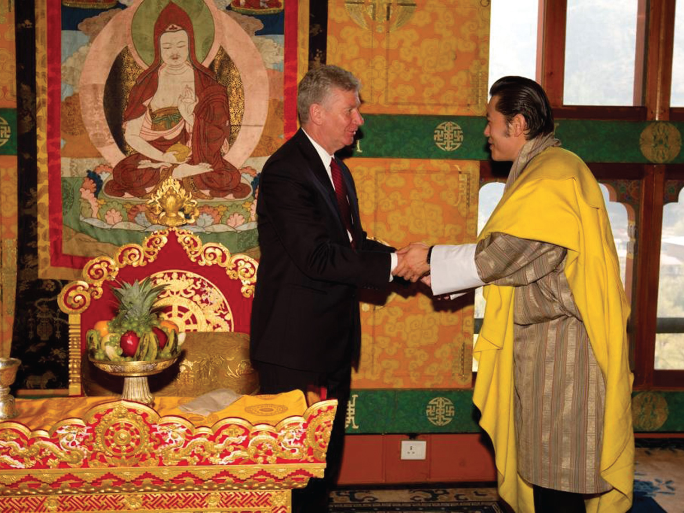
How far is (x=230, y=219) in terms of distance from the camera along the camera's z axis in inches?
156

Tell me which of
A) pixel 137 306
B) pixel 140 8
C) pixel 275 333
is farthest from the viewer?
pixel 140 8

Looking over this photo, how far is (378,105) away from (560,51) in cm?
113

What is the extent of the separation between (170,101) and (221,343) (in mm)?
1302

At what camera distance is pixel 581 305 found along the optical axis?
8.42 ft

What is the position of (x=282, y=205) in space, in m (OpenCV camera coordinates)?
(-0.23, -0.20, 2.95)

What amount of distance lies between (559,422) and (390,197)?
177cm

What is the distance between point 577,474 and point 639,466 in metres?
1.94

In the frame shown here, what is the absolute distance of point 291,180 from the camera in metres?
2.95

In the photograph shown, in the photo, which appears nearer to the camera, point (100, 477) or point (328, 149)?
point (100, 477)

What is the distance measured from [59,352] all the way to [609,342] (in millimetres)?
2796

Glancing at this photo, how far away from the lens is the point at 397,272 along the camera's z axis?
3177 mm

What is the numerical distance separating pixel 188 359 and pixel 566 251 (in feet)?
6.16

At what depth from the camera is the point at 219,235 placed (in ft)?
13.0

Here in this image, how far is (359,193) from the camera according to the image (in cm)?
404

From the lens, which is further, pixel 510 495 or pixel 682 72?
pixel 682 72

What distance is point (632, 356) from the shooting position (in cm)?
449

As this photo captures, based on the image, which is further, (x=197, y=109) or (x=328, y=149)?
(x=197, y=109)

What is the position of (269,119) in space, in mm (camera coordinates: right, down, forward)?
(-384, -722, 3951)

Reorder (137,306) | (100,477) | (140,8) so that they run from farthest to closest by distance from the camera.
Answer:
(140,8)
(137,306)
(100,477)

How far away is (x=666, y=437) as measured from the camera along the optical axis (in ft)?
14.9

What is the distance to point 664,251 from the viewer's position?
179 inches

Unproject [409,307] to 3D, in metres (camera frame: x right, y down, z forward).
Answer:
(0.38, 0.28, 4.14)
